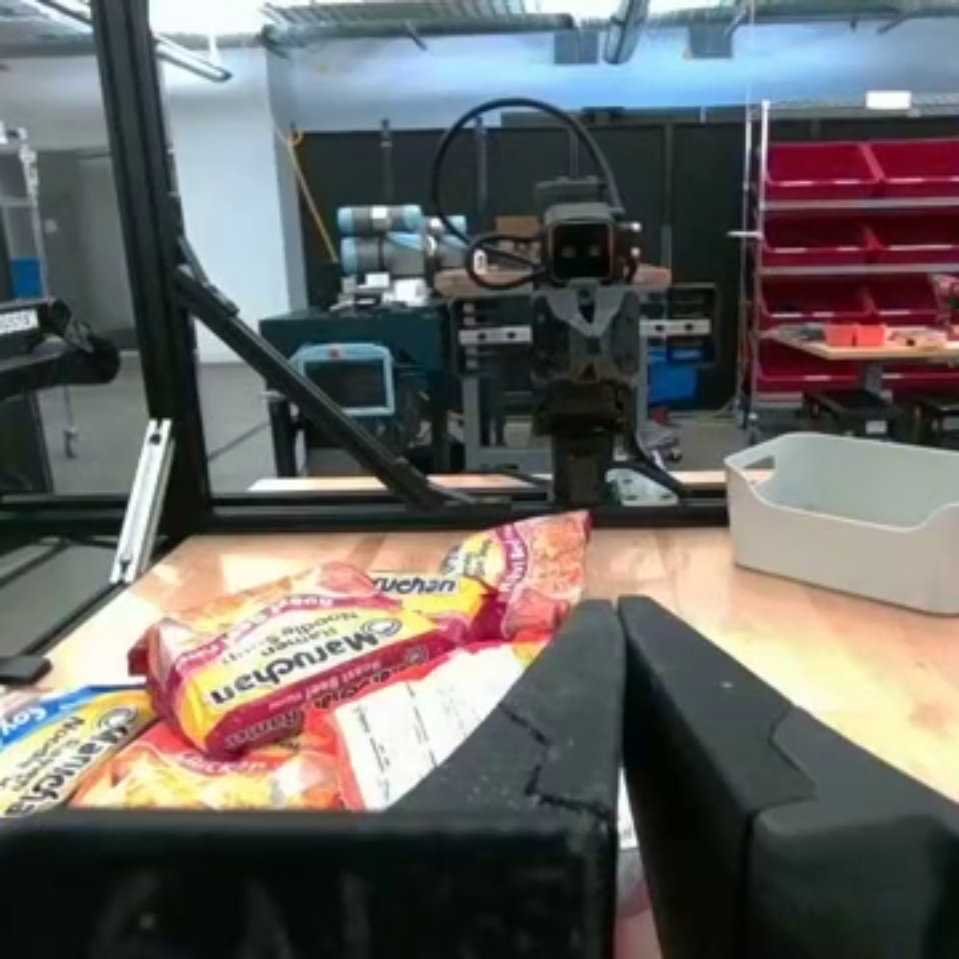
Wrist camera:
How do I reposition the tool tip sideways and up or down so it's aimed at the orange Maruchan chicken packet at (158,776)? Slide 16.7 cm left and 18.6 cm down.
How far ahead of the fingertips is the orange Maruchan chicken packet at (158,776), measured along the gripper's pointing direction? Approximately 20.2 cm.
